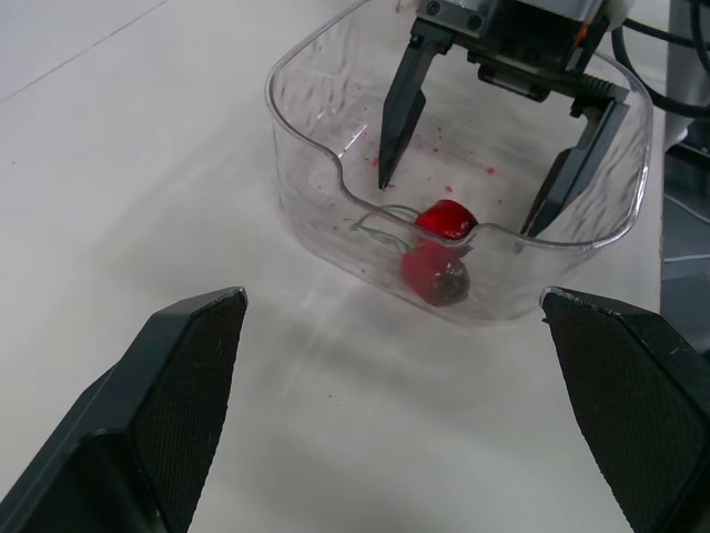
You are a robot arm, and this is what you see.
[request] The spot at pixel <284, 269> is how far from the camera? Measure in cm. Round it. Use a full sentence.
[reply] The spot at pixel <284, 269> appears at a camera distance of 20 cm.
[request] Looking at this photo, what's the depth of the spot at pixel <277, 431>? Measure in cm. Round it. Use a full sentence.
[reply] From the viewpoint of this photo, the spot at pixel <277, 431> is 16 cm away.
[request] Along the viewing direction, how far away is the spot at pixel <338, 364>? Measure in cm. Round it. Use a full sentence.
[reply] Seen from the camera, the spot at pixel <338, 364> lies at a depth of 18 cm.
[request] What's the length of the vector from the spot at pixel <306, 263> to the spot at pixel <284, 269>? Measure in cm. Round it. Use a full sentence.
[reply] The vector from the spot at pixel <306, 263> to the spot at pixel <284, 269> has a length of 1 cm.
